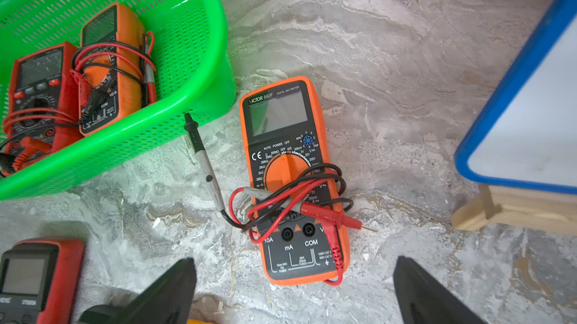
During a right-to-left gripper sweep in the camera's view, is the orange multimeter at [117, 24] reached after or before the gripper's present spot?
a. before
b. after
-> b
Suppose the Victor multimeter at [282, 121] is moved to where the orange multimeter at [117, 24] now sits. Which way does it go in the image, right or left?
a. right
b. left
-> b
